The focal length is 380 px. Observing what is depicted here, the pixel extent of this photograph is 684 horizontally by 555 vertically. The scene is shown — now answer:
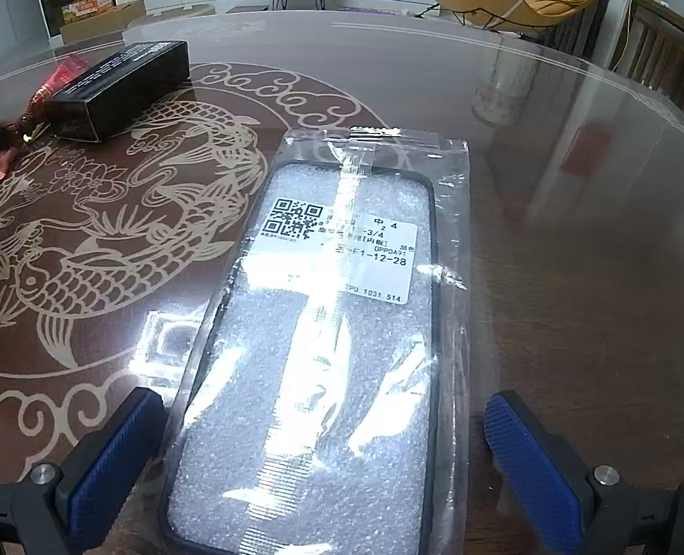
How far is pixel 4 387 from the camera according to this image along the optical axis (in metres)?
0.105

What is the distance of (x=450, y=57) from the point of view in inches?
12.09

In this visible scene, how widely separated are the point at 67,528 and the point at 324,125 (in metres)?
0.220

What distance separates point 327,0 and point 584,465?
289.1cm

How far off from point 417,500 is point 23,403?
0.145 meters

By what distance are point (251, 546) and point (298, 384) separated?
0.161 ft

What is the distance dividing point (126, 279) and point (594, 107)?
0.400m

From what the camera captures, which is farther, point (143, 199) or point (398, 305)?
point (143, 199)

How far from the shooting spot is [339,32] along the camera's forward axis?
33.5 cm

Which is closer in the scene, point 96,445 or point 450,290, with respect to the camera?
point 96,445

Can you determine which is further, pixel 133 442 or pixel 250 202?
pixel 250 202

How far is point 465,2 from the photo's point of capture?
4.449 feet

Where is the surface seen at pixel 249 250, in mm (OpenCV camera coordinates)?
(-34, -10, 137)

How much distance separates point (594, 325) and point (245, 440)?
0.145 m

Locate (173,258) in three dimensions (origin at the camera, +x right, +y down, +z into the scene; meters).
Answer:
(-0.070, -0.008, 0.149)

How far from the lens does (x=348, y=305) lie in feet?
0.411

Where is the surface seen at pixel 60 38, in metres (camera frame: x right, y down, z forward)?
(-2.343, -2.058, 2.085)

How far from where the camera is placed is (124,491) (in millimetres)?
72

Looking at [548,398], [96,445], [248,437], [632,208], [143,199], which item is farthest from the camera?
[632,208]

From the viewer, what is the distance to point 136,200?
17.0 cm

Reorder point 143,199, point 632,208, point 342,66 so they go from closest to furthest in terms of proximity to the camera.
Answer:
point 143,199 → point 632,208 → point 342,66

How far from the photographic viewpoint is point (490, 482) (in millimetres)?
102

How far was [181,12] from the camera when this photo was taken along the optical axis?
2.080 m
